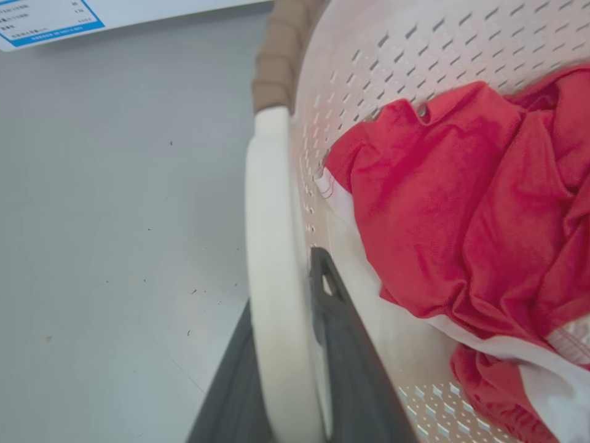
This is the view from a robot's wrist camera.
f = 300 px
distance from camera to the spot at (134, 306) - 0.221 m.
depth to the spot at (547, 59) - 0.172 m.
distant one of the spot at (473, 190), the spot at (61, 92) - The spot at (61, 92).
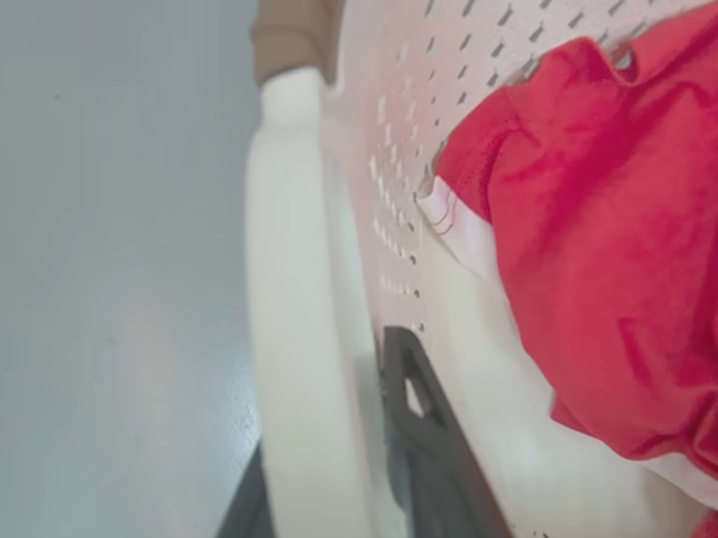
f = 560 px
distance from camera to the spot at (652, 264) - 0.184 m.
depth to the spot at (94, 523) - 0.270 m.
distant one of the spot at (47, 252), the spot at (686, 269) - The spot at (47, 252).
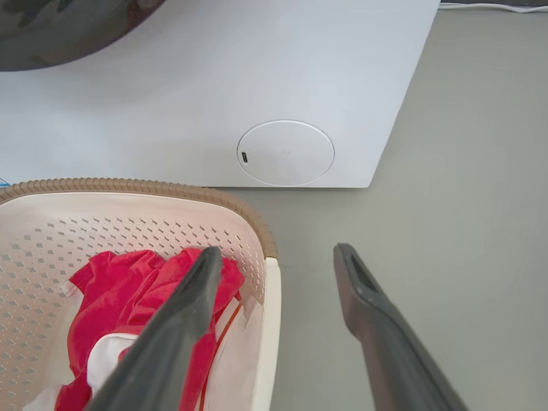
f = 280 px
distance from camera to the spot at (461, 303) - 0.301 m.
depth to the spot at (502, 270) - 0.318 m.
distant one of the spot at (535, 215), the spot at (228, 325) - The spot at (535, 215).
